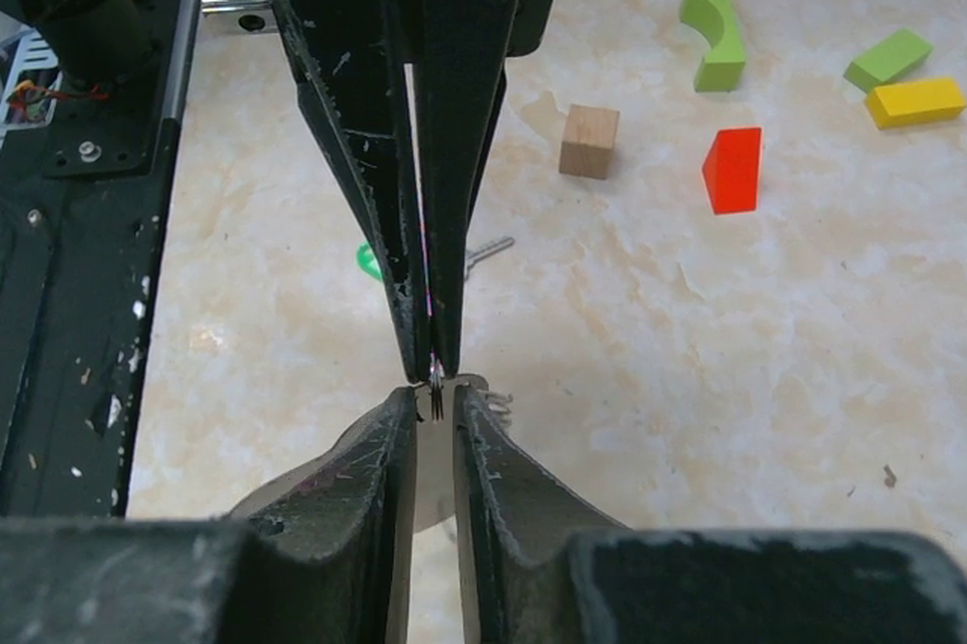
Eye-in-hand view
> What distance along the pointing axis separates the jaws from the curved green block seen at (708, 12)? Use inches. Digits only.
14.0
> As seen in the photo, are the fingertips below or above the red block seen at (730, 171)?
Below
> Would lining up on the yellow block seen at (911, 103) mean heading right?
Yes
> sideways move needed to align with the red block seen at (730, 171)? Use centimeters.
right 16.6
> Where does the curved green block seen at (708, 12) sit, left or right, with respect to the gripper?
right
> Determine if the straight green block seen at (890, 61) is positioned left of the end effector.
No
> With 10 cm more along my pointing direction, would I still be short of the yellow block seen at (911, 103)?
Yes
